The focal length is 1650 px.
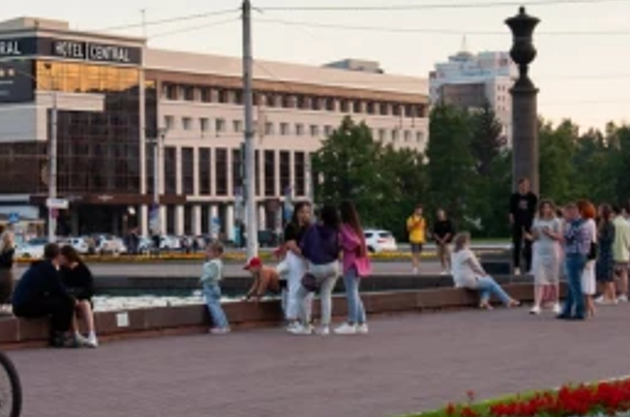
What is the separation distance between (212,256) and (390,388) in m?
8.56

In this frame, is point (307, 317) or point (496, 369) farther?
point (307, 317)

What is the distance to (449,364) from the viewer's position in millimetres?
18651

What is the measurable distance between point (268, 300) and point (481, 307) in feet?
16.5

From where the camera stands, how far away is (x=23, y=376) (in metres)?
18.1

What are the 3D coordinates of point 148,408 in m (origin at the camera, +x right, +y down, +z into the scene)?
(-1.51, 1.81, 14.97)

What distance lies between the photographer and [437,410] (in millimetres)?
13692

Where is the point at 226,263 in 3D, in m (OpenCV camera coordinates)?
(-3.32, 2.08, 62.14)

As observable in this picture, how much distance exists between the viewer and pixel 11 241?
31142mm

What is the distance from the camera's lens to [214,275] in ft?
80.5

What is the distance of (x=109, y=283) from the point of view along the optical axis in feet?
151

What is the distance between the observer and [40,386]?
17.1 metres

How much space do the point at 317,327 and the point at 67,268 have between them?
4.21 metres

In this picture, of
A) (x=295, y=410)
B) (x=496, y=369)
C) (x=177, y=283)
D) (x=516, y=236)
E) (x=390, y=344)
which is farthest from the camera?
(x=177, y=283)

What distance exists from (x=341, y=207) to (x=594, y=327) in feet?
13.2

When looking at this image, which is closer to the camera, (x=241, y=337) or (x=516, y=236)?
(x=241, y=337)

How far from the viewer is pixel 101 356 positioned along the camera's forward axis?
2063cm

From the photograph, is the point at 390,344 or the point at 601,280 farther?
the point at 601,280

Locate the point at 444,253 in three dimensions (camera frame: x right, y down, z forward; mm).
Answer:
(3354, 1173, 42944)

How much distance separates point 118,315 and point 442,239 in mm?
17007

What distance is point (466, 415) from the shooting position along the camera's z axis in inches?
482

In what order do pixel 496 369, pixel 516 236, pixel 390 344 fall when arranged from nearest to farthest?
pixel 496 369, pixel 390 344, pixel 516 236

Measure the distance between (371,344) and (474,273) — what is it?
8139 mm
